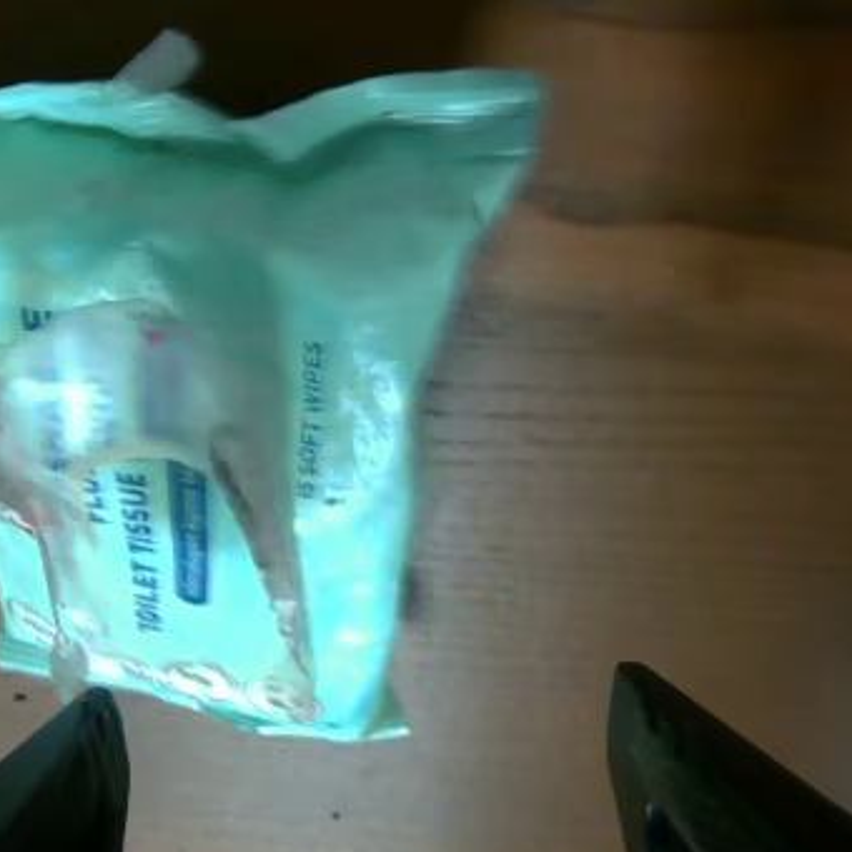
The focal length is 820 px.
In the image, to point at the teal packet at (166, 274), up or down for the end effector?
up
what depth is the teal packet at (166, 274) at
Roughly is fine.
roughly 9 centimeters
What's the lateral misalignment of the teal packet at (166, 274) relative to the jaws? Roughly is fine.
2 centimeters left
